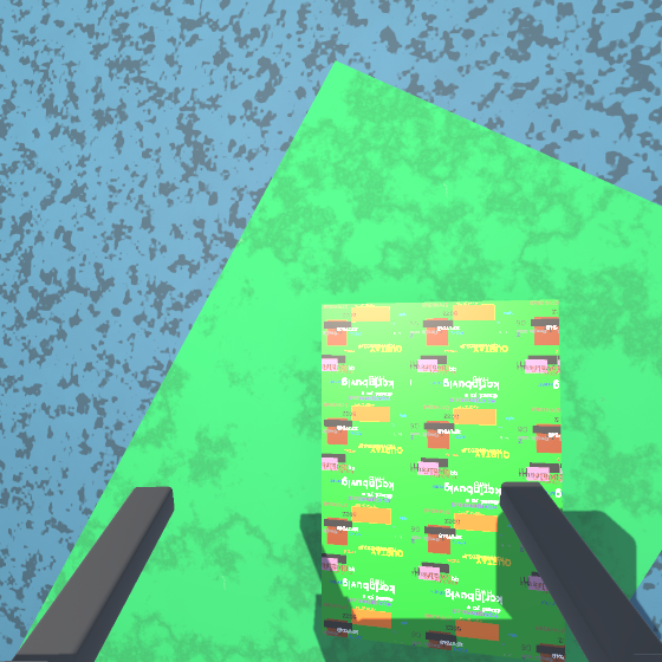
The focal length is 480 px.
Range to the point at column 603, row 140 (millimetres)? Answer in JSON.

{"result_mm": 282}

Depth of the book at column 437, row 473 from the viewer (millimetres)? Answer in JSON.

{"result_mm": 268}

Tell me how far into the scene the point at column 97, row 533 sits, measured from the camera. (Unit: millimetres) Answer in JSON.

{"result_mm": 337}

How far away does the point at column 598, row 468 sit from the point where this was shot (millimetres)? Answer in JSON.

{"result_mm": 273}

The point at column 228, row 375 is further than the point at column 452, row 602 by how much (millimetres)? Answer in JSON.

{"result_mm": 58}

